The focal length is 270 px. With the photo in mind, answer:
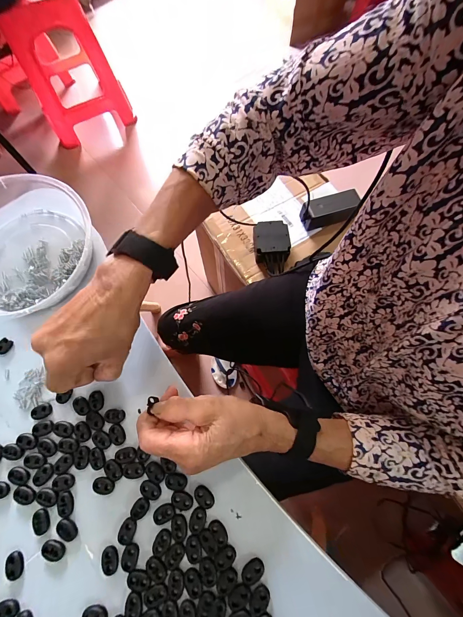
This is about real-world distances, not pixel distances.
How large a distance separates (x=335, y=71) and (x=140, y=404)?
353 millimetres

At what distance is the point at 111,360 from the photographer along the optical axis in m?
0.262

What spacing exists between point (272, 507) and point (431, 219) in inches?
11.93

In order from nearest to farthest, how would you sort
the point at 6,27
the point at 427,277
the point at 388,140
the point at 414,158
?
the point at 414,158, the point at 427,277, the point at 388,140, the point at 6,27

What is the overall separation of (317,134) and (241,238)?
38.9 cm

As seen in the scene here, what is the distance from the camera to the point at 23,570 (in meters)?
0.261

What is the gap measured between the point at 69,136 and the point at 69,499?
69.02 inches

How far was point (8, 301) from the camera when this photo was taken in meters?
0.338

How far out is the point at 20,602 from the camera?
0.253 meters

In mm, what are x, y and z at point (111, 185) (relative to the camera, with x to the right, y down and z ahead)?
(-664, -683, 1514)

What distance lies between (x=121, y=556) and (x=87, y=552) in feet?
0.114

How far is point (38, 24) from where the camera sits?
111.4 centimetres

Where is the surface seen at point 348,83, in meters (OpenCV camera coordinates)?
(0.088, -0.169, 0.205)

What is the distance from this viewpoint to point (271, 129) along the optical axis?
25.5 centimetres

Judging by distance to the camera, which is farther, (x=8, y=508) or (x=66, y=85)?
(x=66, y=85)

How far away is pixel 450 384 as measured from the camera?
0.773 feet

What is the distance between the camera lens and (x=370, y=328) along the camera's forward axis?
0.328 m

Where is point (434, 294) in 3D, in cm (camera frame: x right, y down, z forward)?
(17.3, -1.2, 23.3)

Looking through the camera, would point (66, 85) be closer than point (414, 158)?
No

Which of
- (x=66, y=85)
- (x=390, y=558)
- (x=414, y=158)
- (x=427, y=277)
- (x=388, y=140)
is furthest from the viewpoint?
(x=66, y=85)

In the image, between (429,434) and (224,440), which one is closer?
(224,440)

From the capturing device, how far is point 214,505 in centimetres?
27.3

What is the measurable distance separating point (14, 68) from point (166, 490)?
2110mm
